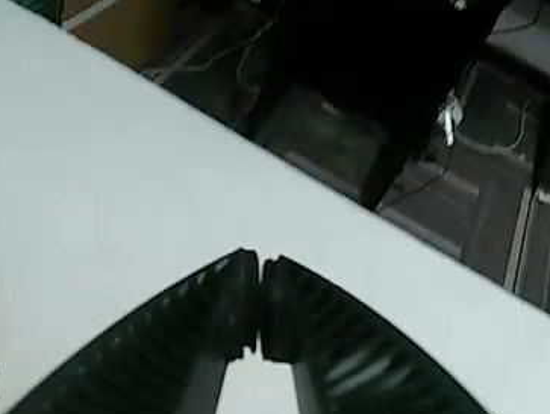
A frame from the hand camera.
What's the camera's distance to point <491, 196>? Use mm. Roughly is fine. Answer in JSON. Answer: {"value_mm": 1569}
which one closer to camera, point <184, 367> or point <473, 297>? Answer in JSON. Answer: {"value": "point <184, 367>"}
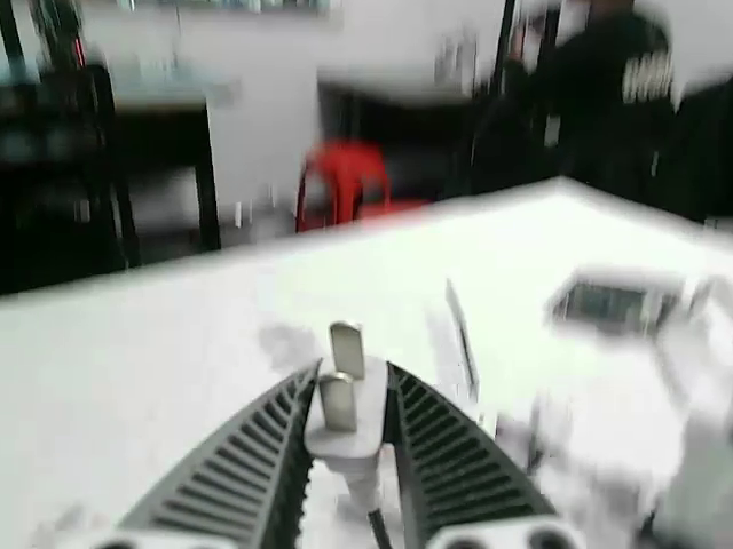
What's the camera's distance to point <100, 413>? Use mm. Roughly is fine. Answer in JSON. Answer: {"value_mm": 306}
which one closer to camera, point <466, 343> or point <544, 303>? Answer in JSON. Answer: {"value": "point <466, 343>"}
